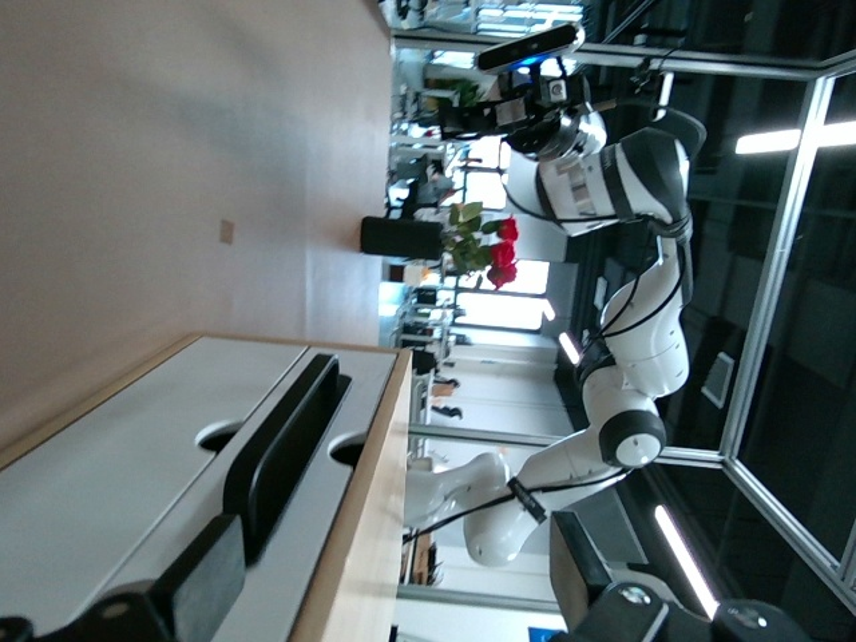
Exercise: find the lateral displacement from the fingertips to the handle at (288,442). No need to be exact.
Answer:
0.07 meters to the left
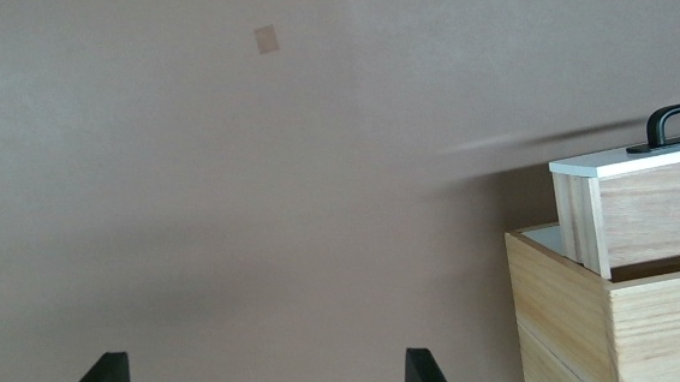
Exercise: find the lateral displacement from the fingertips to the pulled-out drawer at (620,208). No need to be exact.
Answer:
0.31 meters to the right
